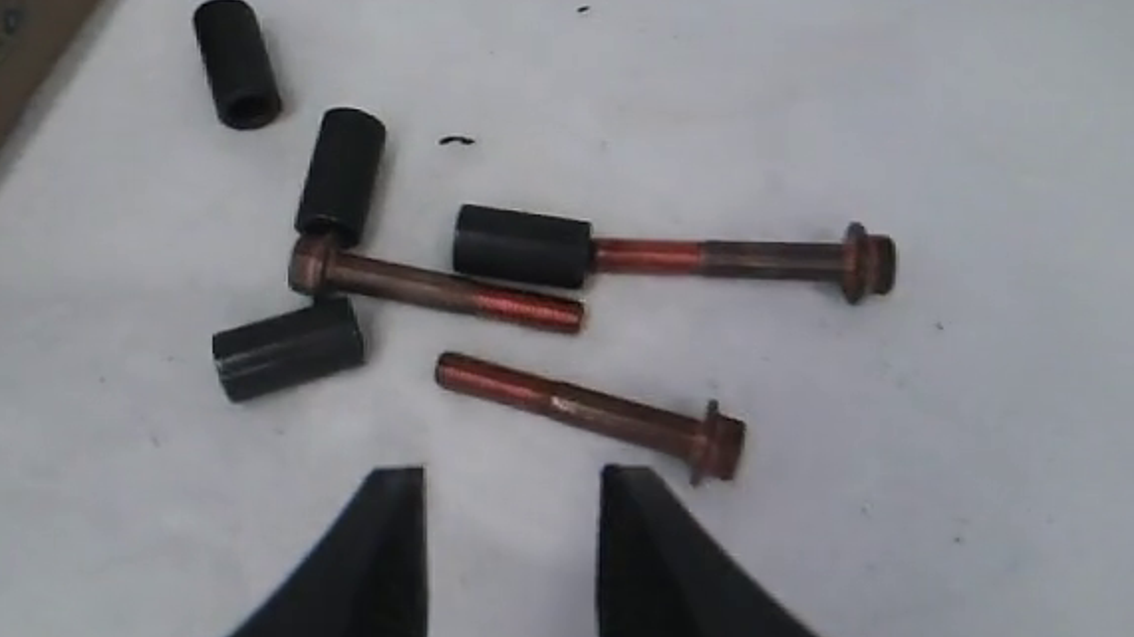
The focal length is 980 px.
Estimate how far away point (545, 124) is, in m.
0.273
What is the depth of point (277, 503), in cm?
23.1
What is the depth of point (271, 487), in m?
0.232
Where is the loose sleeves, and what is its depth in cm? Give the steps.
Location: (284, 348)
Edge pixels: (218, 369), (360, 325)
Size in the image = √((360 - 218)² + (369 - 325)²) = 149 px
Physical size ≈ 3.4 cm
Distance = focal length × physical size / size in the image = 980 × 3.4 / 149 = 22.4 cm
